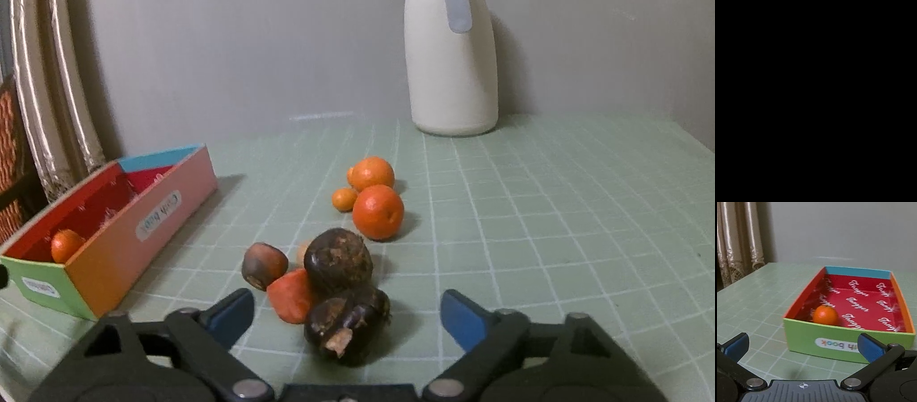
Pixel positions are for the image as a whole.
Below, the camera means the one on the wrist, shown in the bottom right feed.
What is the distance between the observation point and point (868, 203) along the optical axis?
20.35 inches

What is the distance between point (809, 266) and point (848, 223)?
0.746 ft

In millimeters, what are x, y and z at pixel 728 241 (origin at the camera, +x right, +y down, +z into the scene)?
(-373, -257, 601)

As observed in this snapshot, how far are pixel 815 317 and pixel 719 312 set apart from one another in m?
0.226

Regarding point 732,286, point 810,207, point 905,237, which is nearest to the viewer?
point 732,286

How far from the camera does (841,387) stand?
0.062m

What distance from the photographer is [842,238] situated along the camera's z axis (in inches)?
24.17

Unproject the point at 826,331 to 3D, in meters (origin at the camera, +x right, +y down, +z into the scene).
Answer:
(0.011, 0.034, 0.196)

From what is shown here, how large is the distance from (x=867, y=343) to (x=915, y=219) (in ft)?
1.922

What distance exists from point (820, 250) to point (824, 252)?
0.020 meters

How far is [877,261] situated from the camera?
605 millimetres

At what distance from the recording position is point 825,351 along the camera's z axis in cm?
21.4

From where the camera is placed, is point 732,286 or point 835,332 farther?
point 732,286

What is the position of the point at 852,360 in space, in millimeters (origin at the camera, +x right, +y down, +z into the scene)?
(47, 77, 209)

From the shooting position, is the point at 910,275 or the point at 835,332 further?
the point at 910,275

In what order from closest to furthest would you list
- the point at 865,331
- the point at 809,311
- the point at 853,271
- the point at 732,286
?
the point at 865,331 → the point at 809,311 → the point at 853,271 → the point at 732,286

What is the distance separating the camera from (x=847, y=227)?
58.9 cm

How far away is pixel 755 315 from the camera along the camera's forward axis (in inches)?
12.71

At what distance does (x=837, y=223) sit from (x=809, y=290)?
41.0 centimetres

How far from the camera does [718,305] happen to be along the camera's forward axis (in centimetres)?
36.3

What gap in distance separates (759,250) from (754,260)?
0.048 meters

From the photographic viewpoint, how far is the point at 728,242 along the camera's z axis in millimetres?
603
